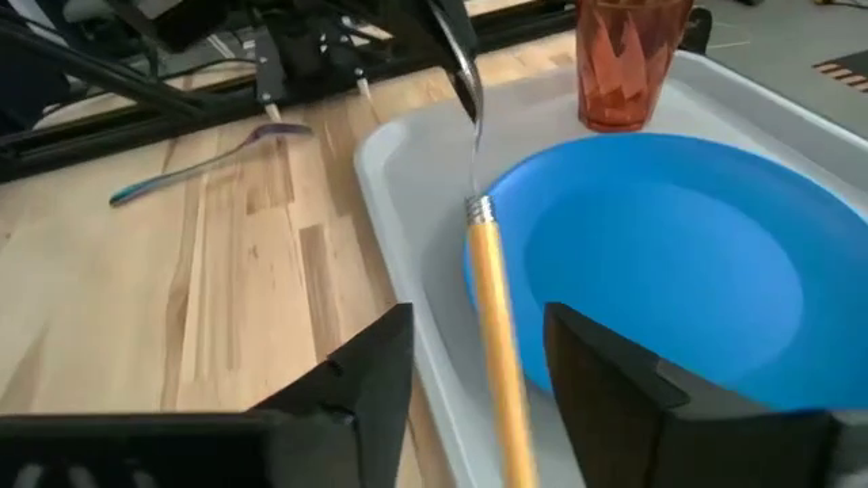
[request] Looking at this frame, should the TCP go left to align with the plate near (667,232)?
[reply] Nope
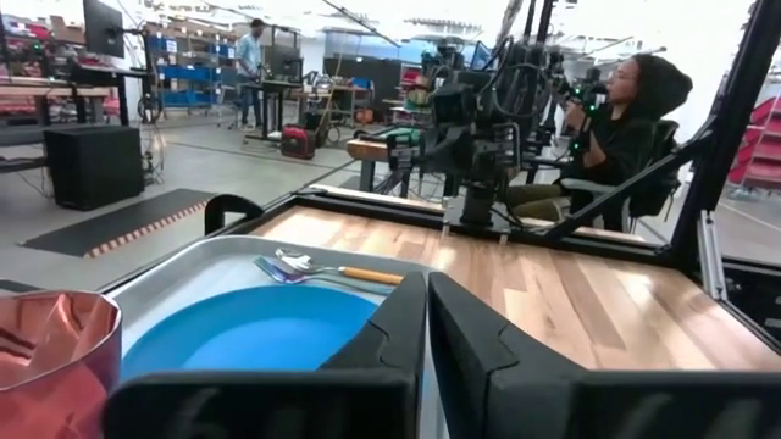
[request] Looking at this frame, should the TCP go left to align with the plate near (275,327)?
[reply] Yep
